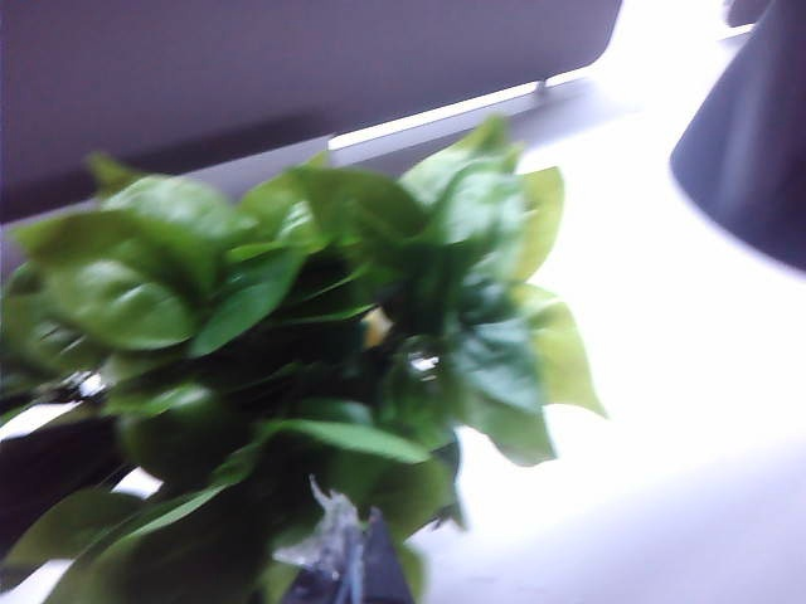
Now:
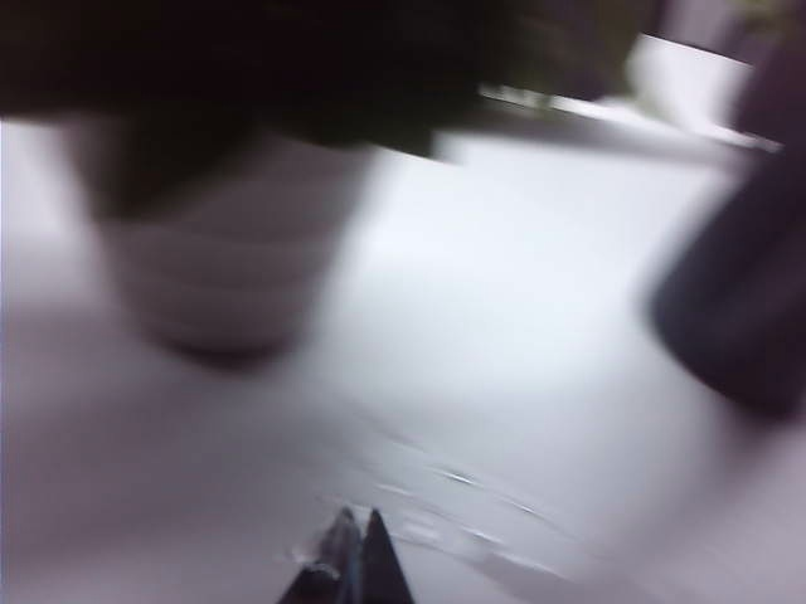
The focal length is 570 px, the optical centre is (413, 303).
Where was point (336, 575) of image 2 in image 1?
on the gripper
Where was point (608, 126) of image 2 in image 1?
[586, 92]
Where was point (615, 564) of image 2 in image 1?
out of view
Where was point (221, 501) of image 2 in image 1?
out of view
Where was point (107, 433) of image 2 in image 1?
out of view
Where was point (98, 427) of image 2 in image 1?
out of view
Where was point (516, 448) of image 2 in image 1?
[534, 540]
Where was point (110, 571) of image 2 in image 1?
out of view
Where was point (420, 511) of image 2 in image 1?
out of view
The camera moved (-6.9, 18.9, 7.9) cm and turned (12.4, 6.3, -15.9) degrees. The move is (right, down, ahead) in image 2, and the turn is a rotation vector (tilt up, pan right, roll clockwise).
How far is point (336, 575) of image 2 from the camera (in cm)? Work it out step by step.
Match in image 1: it moves with the camera, so can't triangulate
Depth by eye ≈ 8.2 cm
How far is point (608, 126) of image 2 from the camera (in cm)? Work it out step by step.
Match in image 1: (586, 92)
Lens distortion: small
Corrected for the turn = (586, 92) rotated by (-12.4, -6.3, 15.9) degrees = (545, 269)
Parallax in y = 269 - 126 = 143 px
Pixels from centre = 269 - 303 = -34 px
Depth = (focal length × move down - pixels from centre × move ahead) / parallax = (570 × 18.9 - (-34) × 7.9) / 143 = (10773 - (-268.6)) / 143 = 11041.6 / 143 = 77.2 cm
